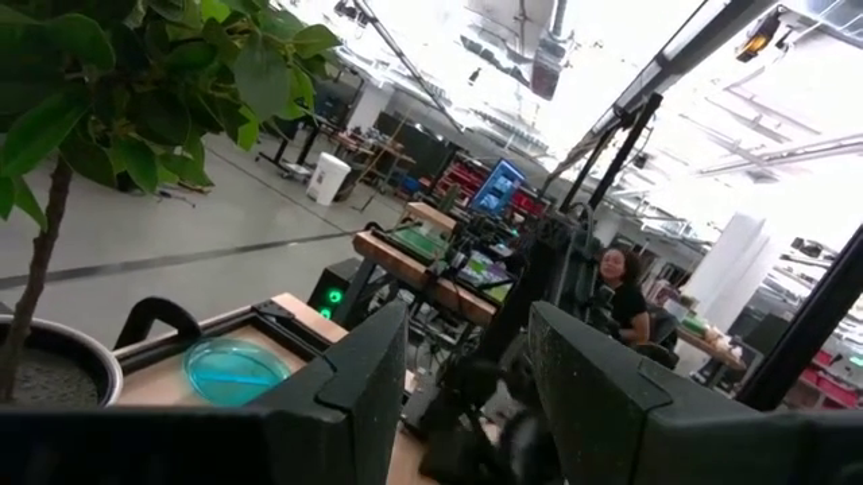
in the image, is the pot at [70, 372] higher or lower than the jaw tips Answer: lower
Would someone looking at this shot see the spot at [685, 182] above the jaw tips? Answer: yes
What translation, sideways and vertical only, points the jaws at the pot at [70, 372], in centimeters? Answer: 29.6 cm to the left / 15.4 cm down
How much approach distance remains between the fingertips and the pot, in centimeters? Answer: ~18.7 cm
